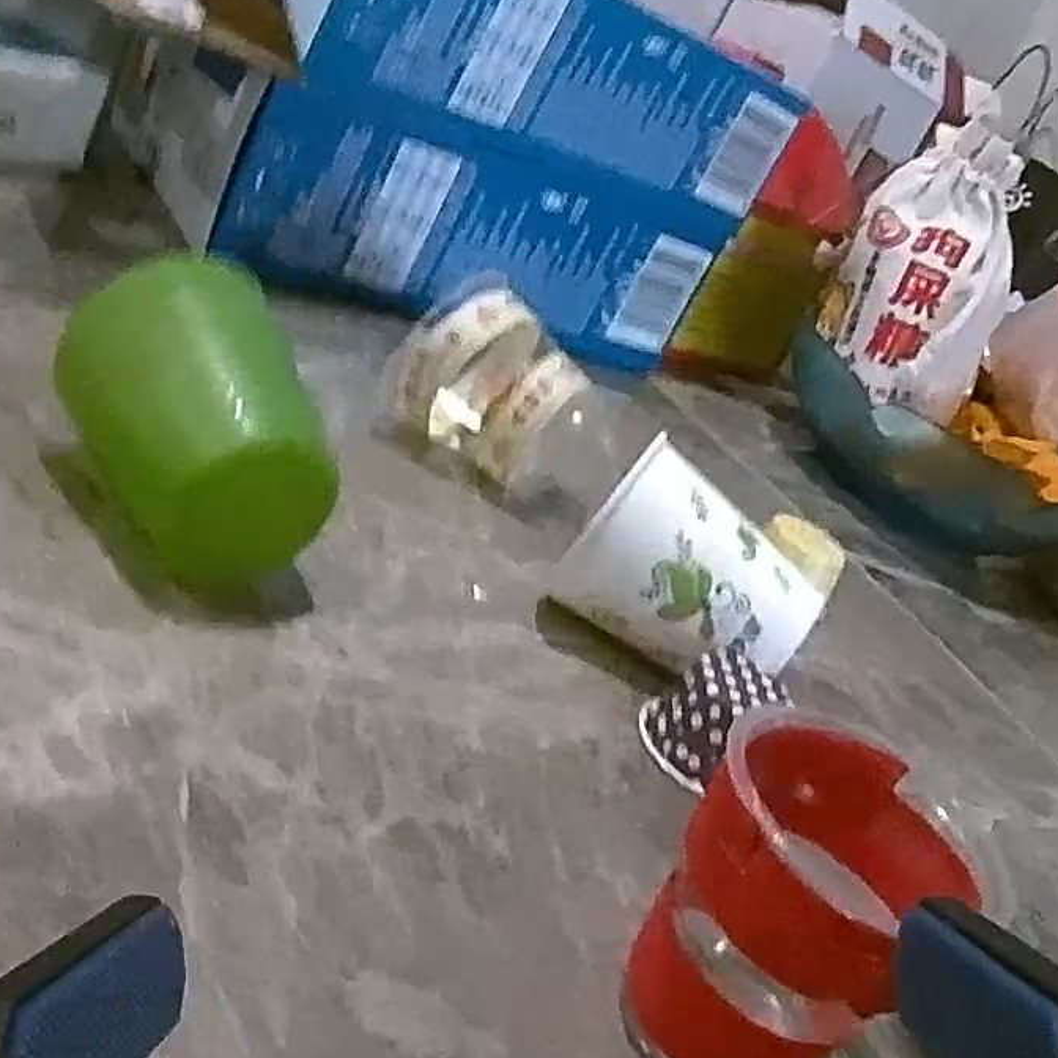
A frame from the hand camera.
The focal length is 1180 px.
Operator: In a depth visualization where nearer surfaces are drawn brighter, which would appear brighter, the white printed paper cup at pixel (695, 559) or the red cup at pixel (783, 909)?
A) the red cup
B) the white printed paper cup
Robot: A
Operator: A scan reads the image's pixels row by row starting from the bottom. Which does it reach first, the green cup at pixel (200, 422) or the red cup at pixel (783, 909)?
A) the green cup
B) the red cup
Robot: B
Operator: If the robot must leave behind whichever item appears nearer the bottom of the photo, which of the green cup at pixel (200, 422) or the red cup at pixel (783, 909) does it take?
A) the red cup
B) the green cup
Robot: B
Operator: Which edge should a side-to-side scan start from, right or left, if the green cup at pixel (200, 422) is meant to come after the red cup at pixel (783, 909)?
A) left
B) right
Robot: B
